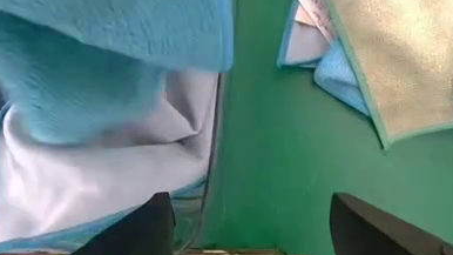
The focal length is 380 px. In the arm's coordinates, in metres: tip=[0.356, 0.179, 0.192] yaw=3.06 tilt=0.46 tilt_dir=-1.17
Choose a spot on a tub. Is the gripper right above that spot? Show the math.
Tub: at (189, 221)
Going straight down, the gripper lands at: (286, 188)
Gap right in the picture: about -0.076 m
Gap up in the picture: about -0.027 m
Picture right, in the arm's axes = (cos(yaw), sin(yaw)) = (cos(3.06), sin(3.06)) = (-0.997, 0.082)
Picture up, in the arm's axes = (-sin(yaw), cos(yaw)) = (-0.082, -0.997)
Move = gap right * picture right + gap up * picture up = -0.076 * (-0.997, 0.082) + (-0.027) * (-0.082, -0.997) = (0.078, 0.021) m
New position = tip + move = (0.356, 0.179) + (0.078, 0.021) = (0.434, 0.200) m
Distance to move = sqrt(0.078^2 + 0.021^2) = 0.081 m
Lined up (within 0.02 m)? 0.081 >= 0.02, so no
